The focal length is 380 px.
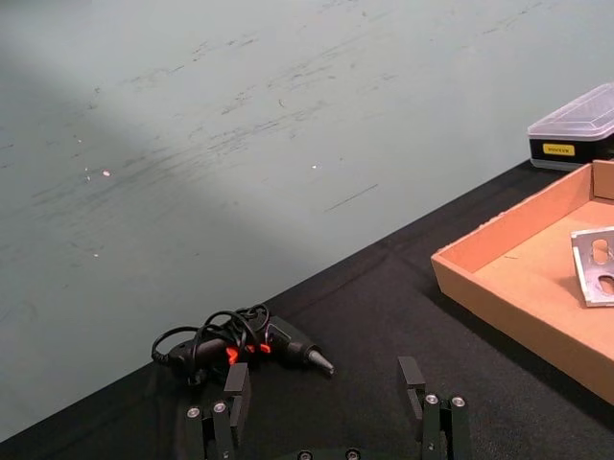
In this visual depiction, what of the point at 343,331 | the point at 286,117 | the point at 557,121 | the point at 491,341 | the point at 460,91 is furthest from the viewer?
the point at 460,91

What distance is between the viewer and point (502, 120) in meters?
0.79

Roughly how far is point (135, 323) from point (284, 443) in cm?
51.3

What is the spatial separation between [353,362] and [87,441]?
0.819 feet

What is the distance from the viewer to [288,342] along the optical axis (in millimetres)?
320

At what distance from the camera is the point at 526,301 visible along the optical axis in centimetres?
29.2

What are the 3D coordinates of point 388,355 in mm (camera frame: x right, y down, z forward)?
(63, 104, 299)

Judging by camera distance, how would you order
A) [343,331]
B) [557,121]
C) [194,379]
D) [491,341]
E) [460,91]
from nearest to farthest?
[491,341] < [194,379] < [343,331] < [557,121] < [460,91]

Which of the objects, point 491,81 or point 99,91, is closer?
point 99,91

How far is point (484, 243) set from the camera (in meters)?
0.34

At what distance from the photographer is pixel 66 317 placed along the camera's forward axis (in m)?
0.64

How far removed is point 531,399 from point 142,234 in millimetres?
591

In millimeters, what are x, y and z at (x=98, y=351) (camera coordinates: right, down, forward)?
(-379, 229, 676)

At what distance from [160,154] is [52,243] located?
22.4 centimetres

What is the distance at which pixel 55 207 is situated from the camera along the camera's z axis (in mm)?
585

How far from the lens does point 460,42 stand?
0.70 meters

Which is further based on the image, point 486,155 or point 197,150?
point 486,155

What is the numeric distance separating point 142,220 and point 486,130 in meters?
0.69

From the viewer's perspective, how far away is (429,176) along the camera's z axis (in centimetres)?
77.5

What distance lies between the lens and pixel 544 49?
2.502 ft

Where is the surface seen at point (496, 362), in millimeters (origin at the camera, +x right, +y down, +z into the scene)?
(129, 95, 258)

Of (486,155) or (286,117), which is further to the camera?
(486,155)

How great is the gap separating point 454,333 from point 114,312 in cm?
59.1
